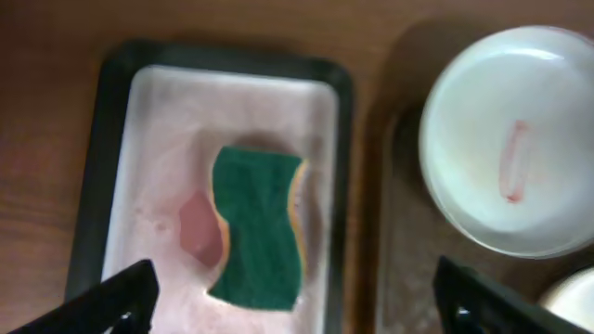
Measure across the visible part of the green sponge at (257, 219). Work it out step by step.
Physical span ≈ 11.3 cm
Endpoints: (254, 308), (260, 151)
Span in the image = √((260 - 254)² + (308 - 151)²) = 157 px
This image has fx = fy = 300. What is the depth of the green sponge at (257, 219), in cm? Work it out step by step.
Distance = focal length · physical span / span in the image = 300 · 11.3 / 157 = 21.6 cm
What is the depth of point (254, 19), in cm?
27.7
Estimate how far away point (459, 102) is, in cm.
26.0
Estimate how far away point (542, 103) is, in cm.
26.5
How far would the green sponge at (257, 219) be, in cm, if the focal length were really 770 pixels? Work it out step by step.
Distance = focal length · physical span / span in the image = 770 · 11.3 / 157 = 55.4 cm
